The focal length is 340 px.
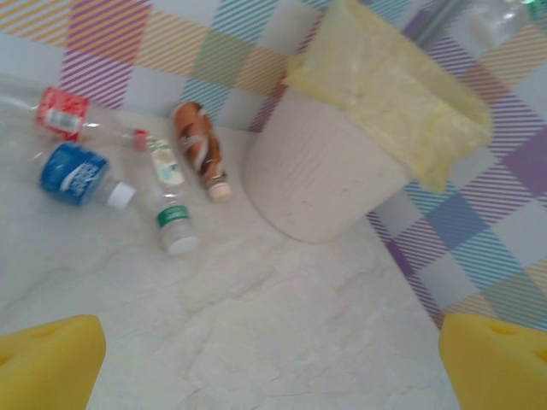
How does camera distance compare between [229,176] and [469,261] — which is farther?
[469,261]

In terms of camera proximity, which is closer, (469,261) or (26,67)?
(26,67)

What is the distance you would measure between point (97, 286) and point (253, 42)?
43.0 cm

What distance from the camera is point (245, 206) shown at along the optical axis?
54.5 centimetres

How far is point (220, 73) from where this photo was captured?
0.56 metres

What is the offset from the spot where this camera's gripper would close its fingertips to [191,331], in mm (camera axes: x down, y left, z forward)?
(104, 87, 277)

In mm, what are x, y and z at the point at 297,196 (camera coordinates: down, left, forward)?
(-14, -43, 498)

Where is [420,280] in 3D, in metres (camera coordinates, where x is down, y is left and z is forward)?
(0.160, -0.327, 0.717)

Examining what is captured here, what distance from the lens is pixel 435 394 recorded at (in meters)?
0.51

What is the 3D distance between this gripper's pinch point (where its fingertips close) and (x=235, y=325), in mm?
331

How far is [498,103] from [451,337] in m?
0.67

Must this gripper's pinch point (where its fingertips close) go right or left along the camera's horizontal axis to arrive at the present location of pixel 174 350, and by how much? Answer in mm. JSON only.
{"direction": "left", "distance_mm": 99}

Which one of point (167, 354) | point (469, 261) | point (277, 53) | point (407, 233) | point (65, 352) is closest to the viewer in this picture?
point (65, 352)

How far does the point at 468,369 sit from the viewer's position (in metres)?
0.08

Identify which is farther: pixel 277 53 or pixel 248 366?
pixel 277 53

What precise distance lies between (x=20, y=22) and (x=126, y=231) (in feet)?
0.89

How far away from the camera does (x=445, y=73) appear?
0.54 metres

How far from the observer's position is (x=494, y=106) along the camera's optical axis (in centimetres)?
60.9

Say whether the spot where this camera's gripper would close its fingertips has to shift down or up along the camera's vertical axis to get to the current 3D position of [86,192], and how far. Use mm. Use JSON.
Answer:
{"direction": "up", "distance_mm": 50}

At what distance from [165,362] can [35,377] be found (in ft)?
0.98

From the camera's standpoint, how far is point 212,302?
405 millimetres

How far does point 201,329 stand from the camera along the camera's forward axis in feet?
1.24

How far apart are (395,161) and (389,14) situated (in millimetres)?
371

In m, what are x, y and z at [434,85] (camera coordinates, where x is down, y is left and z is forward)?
(-0.201, -0.278, 0.557)

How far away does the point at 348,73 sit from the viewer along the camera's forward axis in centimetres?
38.1

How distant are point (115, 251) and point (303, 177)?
26.1cm

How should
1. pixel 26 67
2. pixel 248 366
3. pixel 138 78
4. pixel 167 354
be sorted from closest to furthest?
pixel 167 354
pixel 248 366
pixel 26 67
pixel 138 78
